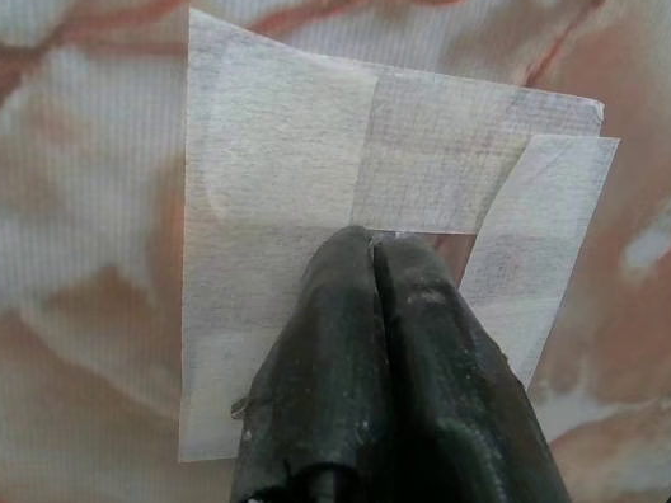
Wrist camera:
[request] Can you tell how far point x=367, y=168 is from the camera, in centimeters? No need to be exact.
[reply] 10 cm
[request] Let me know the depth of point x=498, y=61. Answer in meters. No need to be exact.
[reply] 0.10 m
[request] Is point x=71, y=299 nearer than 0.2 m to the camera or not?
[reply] yes
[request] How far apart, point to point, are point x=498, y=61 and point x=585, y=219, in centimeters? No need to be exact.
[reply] 5 cm
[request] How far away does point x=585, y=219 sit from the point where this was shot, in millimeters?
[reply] 127 mm
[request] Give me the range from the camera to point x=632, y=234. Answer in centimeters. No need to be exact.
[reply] 13 cm
